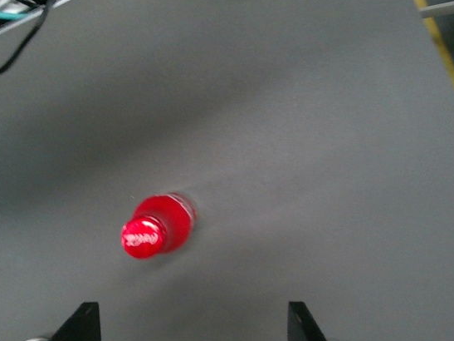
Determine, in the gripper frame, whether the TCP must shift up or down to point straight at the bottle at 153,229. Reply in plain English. In the gripper's frame, pointing straight at the bottle at 153,229 requires the gripper to move up.
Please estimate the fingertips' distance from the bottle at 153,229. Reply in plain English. The bottle at 153,229 is located 6.4 cm from the end effector's fingertips.
